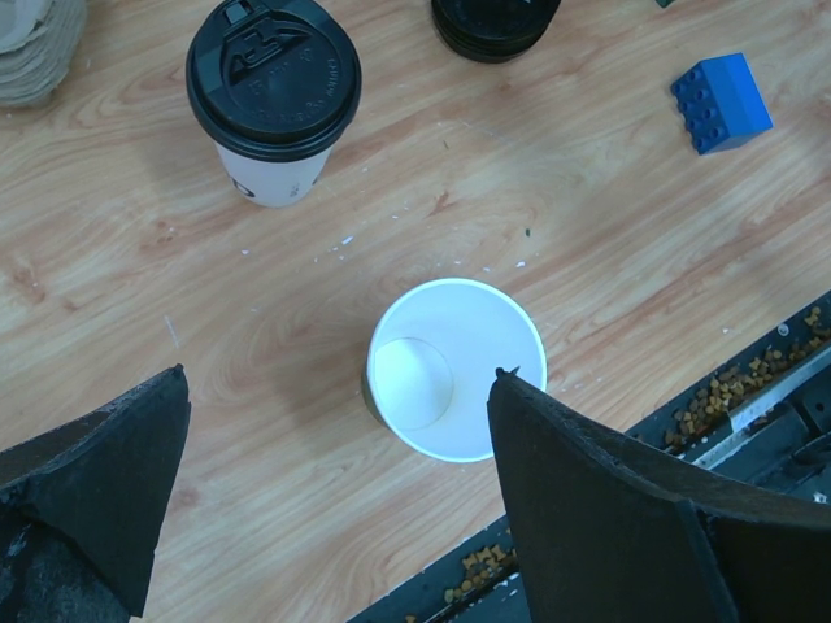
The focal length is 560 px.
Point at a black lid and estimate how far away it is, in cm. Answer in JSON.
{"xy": [274, 64], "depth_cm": 28.0}
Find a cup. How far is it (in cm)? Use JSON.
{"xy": [453, 334], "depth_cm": 33.9}
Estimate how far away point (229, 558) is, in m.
0.341
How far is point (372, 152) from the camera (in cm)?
40.4
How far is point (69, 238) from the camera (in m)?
0.365
